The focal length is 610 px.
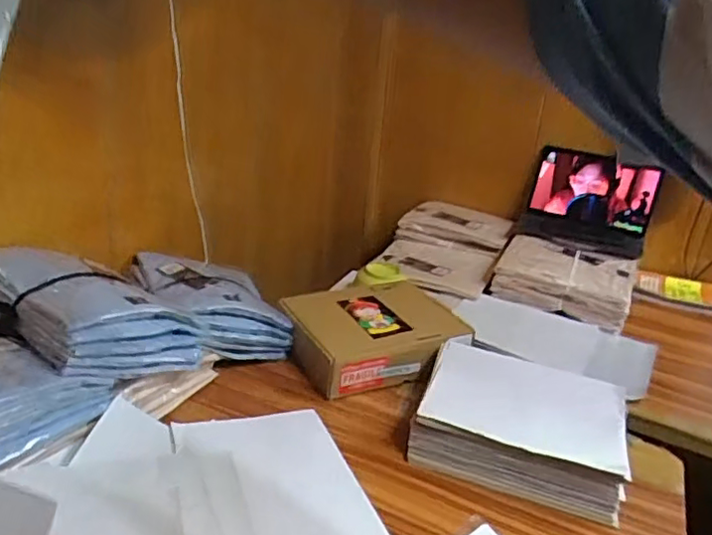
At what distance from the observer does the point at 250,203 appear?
5.533 feet

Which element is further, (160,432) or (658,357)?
(658,357)

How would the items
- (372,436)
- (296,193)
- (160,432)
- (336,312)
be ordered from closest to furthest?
(160,432), (372,436), (336,312), (296,193)

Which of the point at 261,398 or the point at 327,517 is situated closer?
the point at 327,517

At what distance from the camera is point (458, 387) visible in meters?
0.848

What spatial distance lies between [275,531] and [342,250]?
1.363 metres

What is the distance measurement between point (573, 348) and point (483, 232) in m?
0.417

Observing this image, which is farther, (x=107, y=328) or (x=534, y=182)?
(x=534, y=182)

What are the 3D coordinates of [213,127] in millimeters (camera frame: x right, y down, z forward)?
(-321, -315, 1351)

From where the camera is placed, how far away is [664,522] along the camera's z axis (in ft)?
2.455

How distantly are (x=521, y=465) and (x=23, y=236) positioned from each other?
1000mm

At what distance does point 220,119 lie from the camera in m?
1.317

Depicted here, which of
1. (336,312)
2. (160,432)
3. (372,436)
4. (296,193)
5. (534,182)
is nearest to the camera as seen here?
(160,432)

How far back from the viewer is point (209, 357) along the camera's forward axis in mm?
885

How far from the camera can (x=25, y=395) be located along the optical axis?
59.8cm

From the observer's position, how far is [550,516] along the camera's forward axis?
2.424ft

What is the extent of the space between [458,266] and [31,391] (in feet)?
3.051

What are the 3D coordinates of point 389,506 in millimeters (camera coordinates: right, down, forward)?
(40, 283, 720)

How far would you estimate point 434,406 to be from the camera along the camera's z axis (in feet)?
2.581

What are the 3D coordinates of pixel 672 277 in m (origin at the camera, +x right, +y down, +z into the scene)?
(0.707, 0.023, 1.394)

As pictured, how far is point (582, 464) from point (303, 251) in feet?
4.350

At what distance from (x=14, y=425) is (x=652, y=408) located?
89.7cm

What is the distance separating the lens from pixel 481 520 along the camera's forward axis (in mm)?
715
